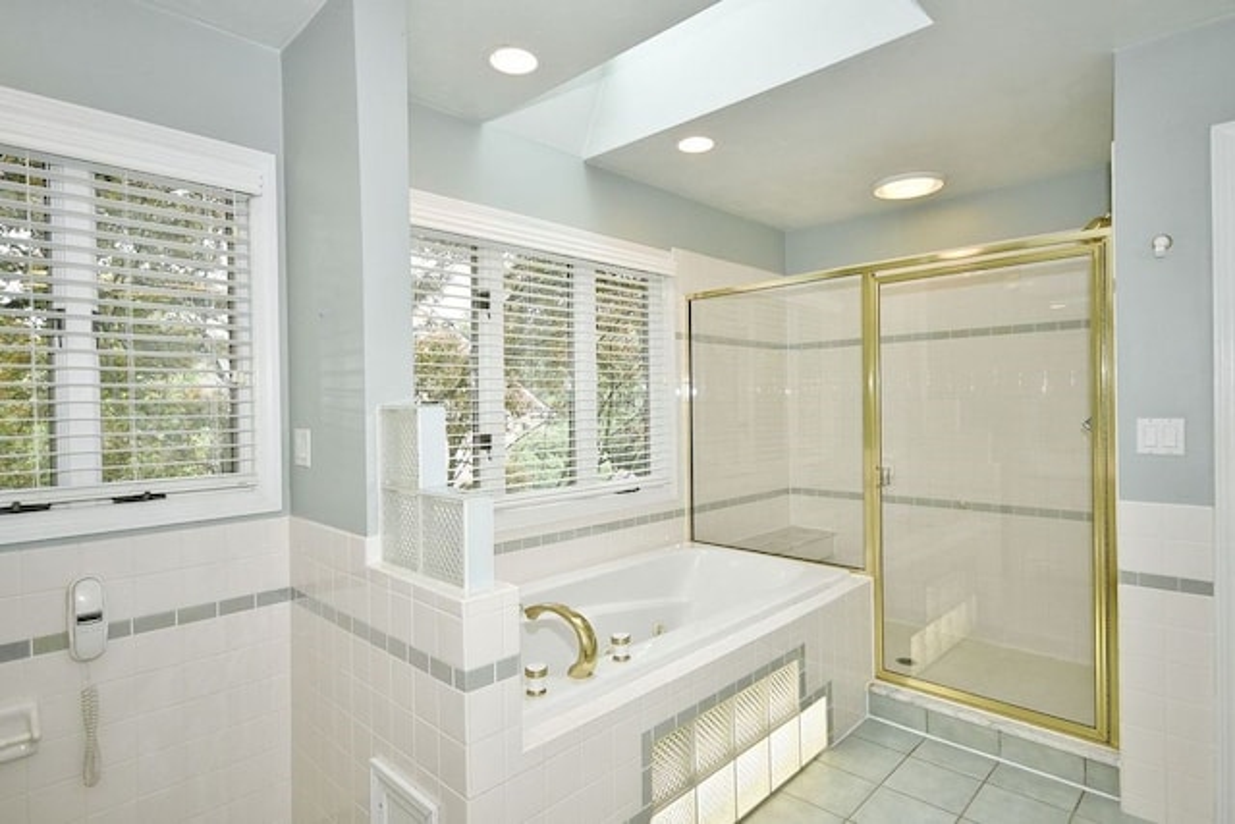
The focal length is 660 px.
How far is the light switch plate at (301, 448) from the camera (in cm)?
197.4
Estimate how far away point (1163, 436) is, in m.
1.987
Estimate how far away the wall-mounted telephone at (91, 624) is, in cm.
166.1
